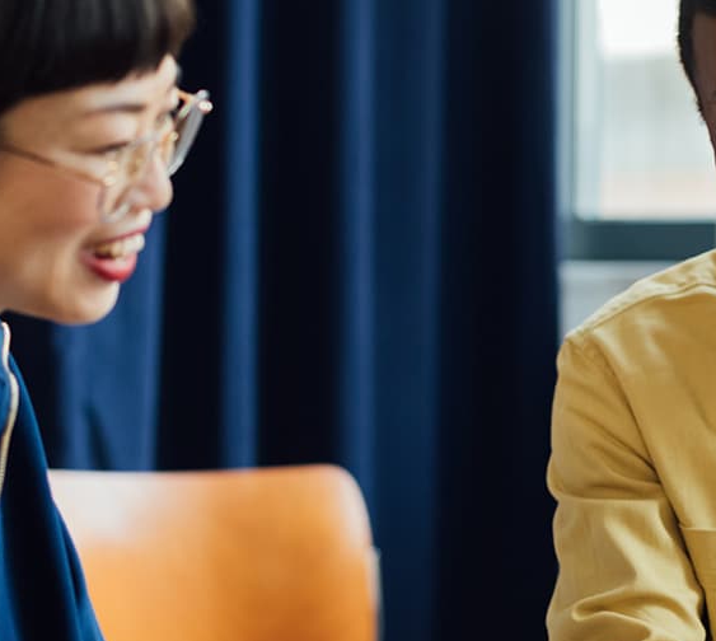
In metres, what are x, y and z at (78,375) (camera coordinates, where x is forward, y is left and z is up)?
(2.25, 0.37, -0.07)

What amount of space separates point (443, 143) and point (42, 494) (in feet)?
5.57

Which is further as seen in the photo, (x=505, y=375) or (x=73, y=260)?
(x=505, y=375)

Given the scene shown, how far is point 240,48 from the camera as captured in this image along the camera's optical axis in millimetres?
2426

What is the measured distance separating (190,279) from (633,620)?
1.19 meters

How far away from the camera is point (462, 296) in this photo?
2767 mm

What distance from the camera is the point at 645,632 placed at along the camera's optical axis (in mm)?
1432

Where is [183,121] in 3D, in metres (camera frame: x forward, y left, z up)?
(1.15, 0.12, 0.14)

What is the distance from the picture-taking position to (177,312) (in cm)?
248

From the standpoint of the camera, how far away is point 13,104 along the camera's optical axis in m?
0.98

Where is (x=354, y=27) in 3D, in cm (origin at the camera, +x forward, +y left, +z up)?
(254, 1, 44)

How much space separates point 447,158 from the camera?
2.76 m

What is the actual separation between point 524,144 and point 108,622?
1.22 meters

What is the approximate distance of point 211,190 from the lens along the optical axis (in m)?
2.47

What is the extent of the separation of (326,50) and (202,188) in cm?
30

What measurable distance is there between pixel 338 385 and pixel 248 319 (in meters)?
0.19

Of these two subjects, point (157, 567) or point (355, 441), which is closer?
point (157, 567)

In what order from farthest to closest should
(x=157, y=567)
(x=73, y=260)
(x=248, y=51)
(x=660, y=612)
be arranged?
(x=248, y=51), (x=157, y=567), (x=660, y=612), (x=73, y=260)

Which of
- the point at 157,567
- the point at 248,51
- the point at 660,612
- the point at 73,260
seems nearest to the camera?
the point at 73,260

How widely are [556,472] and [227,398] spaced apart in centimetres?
88

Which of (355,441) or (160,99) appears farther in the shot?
(355,441)

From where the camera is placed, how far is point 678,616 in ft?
4.81

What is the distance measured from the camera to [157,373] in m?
2.46
